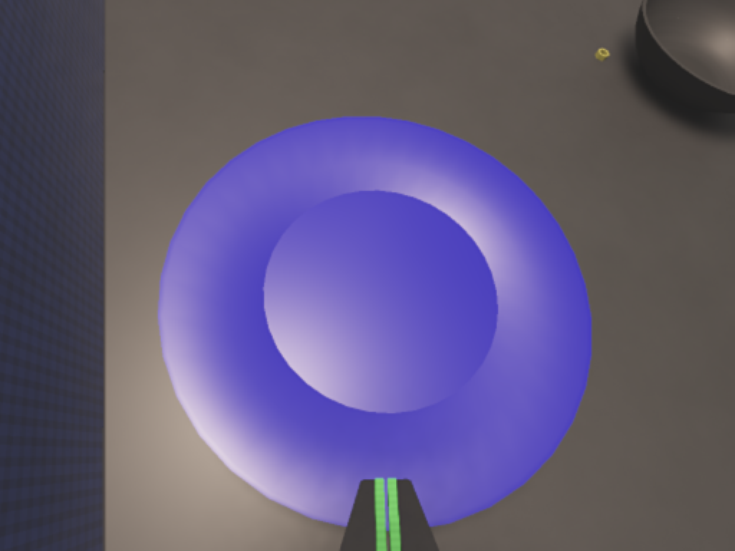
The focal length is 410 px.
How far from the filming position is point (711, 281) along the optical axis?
0.297 meters

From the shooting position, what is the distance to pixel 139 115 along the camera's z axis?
28.6cm

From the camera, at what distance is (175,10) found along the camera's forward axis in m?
0.332

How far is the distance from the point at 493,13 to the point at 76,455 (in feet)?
1.774

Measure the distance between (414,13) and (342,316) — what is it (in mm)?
297

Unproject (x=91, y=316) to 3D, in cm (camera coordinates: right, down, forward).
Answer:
(-27.7, 4.1, 41.1)

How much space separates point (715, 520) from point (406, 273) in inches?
8.76

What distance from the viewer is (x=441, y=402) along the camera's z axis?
232 mm

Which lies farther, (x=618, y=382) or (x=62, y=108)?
(x=62, y=108)

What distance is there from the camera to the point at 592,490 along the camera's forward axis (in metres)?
0.228

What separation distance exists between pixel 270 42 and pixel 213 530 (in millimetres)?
340

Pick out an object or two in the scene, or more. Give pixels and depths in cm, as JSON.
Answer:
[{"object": "plate", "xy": [375, 319], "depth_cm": 24.6}, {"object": "nut", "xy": [602, 55], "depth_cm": 37.7}]

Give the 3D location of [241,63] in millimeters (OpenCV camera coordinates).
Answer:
(-98, -165, 319)

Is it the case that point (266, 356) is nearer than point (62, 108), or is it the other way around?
point (266, 356)

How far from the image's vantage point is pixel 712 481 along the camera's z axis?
240mm

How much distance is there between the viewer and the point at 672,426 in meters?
0.249

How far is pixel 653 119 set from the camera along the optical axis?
35.9 cm

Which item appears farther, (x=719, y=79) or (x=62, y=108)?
(x=62, y=108)
